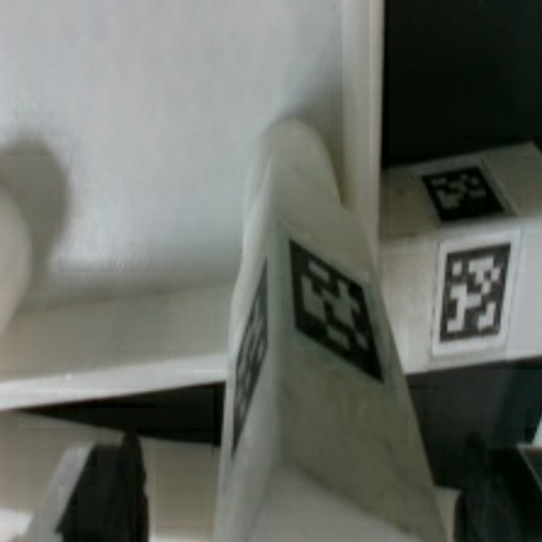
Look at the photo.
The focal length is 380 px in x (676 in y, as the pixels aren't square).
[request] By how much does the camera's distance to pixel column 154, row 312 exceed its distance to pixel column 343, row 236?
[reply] roughly 0.05 m
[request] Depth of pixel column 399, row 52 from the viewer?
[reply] roughly 0.13 m
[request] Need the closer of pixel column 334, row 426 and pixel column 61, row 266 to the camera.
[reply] pixel column 334, row 426
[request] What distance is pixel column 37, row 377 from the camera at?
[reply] roughly 0.14 m
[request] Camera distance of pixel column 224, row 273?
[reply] roughly 0.15 m
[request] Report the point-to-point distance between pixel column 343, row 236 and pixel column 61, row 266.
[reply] roughly 0.11 m
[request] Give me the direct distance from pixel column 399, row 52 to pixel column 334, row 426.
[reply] roughly 0.09 m
